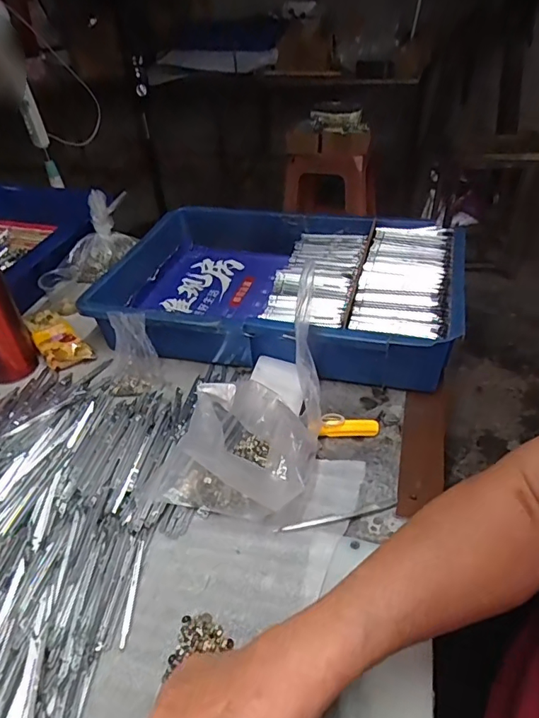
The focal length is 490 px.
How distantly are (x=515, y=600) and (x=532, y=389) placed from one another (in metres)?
1.197

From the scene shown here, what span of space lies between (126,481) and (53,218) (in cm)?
60.7

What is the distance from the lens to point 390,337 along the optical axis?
47.6 centimetres

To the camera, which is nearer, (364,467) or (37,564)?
(37,564)

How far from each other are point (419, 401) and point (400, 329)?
0.252 ft

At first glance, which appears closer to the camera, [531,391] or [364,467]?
[364,467]

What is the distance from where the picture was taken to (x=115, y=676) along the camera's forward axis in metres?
0.336

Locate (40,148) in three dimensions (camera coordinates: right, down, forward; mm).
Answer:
(-812, -749, 1752)

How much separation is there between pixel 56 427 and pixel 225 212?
1.336 ft

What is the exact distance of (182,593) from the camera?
0.376 meters

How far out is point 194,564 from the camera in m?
0.393

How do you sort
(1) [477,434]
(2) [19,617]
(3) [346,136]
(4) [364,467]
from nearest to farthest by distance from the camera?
1. (2) [19,617]
2. (4) [364,467]
3. (1) [477,434]
4. (3) [346,136]

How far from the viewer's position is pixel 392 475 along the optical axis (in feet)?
1.474

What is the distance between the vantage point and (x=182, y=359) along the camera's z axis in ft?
1.942

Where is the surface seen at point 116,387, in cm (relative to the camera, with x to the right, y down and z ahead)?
(-17.1, 3.2, 55.2)

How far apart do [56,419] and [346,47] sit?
1.696 m

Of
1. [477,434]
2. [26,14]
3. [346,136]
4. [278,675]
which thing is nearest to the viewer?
[278,675]

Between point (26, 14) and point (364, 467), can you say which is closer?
point (364, 467)

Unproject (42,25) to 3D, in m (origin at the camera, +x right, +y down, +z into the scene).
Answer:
(-0.788, -1.155, 1.710)

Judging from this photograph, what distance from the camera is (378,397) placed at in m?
0.526

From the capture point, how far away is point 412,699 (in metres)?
0.311

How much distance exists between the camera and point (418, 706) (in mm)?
310
